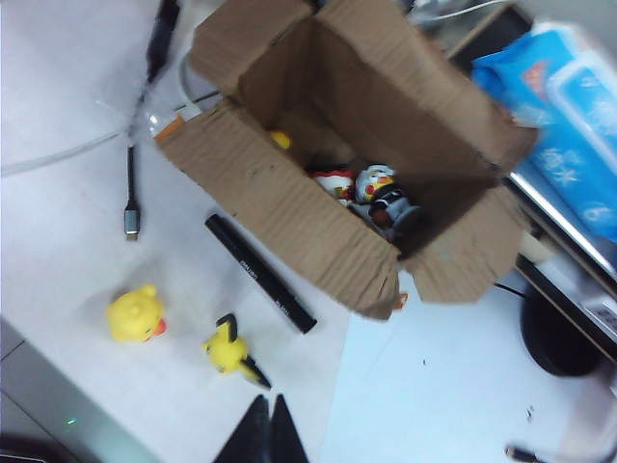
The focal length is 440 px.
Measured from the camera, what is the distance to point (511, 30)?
1.469 feet

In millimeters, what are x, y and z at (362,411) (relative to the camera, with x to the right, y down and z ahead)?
(45, 167, 404)

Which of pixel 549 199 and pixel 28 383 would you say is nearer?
pixel 549 199

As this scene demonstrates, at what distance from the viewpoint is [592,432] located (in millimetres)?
476

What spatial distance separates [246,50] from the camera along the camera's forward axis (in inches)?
12.71

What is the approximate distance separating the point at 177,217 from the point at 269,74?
15.5 centimetres

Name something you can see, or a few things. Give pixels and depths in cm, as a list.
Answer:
- paper box [289, 217]: 31.2 cm
- doll [386, 204]: 39.7 cm
- black marker [259, 271]: 40.1 cm

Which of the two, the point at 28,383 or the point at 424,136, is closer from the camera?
the point at 424,136

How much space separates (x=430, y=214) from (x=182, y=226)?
0.22 metres

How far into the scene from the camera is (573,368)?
47.4 cm

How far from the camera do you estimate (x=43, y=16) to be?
1.422ft

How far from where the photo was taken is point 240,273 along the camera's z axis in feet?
1.35

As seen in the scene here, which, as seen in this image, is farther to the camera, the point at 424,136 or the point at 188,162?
the point at 424,136

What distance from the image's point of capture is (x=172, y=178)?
16.52 inches

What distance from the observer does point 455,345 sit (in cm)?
45.8

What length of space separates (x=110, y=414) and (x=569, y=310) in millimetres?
450

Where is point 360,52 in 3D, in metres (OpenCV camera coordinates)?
(0.035, -0.135, 0.335)

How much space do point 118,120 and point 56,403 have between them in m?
0.79
